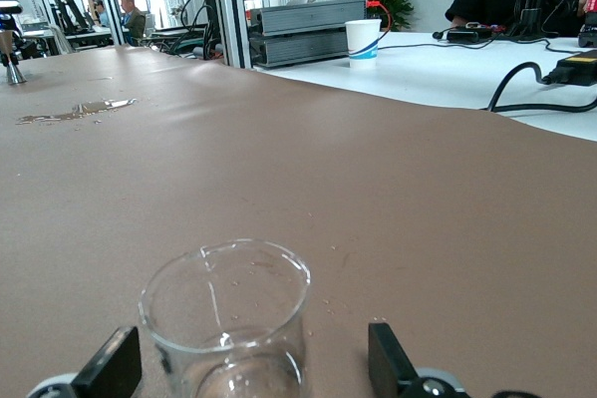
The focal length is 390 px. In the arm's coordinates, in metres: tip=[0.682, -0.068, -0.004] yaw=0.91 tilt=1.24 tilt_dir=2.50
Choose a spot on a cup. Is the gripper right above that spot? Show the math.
Cup: at (221, 309)
Going straight down, the gripper lands at: (256, 338)
Gap right in the image ~ -0.019 m
Gap up in the image ~ 0.021 m
Image right, in the arm's axes = (cos(yaw), sin(yaw)) = (cos(0.91), sin(0.91)) = (0.614, 0.790)
Image up, in the arm's axes = (-sin(yaw), cos(yaw)) = (-0.790, 0.614)
Move = gap right * image right + gap up * image up = -0.019 * (0.614, 0.790) + 0.021 * (-0.790, 0.614) = (-0.028, -0.002) m
Goal = tip + move = (0.682, -0.068) + (-0.028, -0.002) = (0.654, -0.070) m
Length of the move = sqrt((-0.028)**2 + (-0.002)**2) = 0.028 m
Lined up (within 0.02 m)? 0.028 >= 0.02, so no
